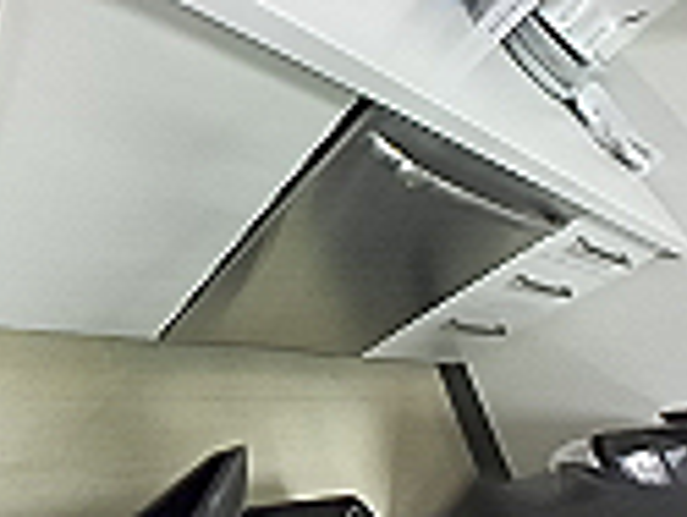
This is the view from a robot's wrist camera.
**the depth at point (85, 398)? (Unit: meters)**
~1.03 m.

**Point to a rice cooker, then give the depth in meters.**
Not in this picture.

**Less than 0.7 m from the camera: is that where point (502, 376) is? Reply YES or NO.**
NO.

